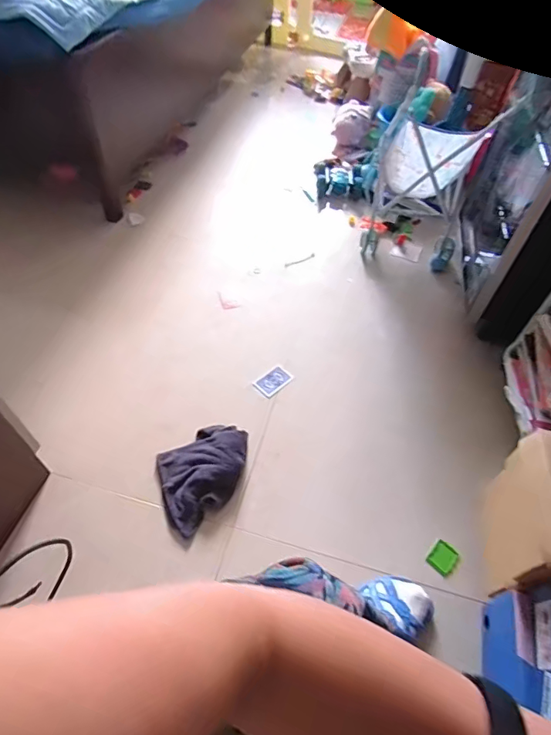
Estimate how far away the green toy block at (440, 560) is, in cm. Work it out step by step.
Edges: (431, 547), (455, 569)
Physical span ~ 6.2 cm
Apparent span = sqrt((455 - 431)**2 + (569 - 547)**2) = 33 px
Focal length ~ 440 px
Depth = focal length * physical span / apparent span = 440 * 6.2 / 33 = 82.7 cm
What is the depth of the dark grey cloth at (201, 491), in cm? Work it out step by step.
Edges: (196, 432), (195, 533)
Physical span ~ 20.5 cm
Apparent span = sqrt((196 - 195)**2 + (533 - 432)**2) = 101 px
Depth = focal length * physical span / apparent span = 440 * 20.5 / 101 = 89.3 cm
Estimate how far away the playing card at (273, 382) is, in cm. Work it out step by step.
Edges: (259, 393), (286, 370)
Physical span ~ 8.6 cm
Apparent span = sqrt((286 - 259)**2 + (393 - 370)**2) = 35 px
Depth = focal length * physical span / apparent span = 440 * 8.6 / 35 = 108.1 cm
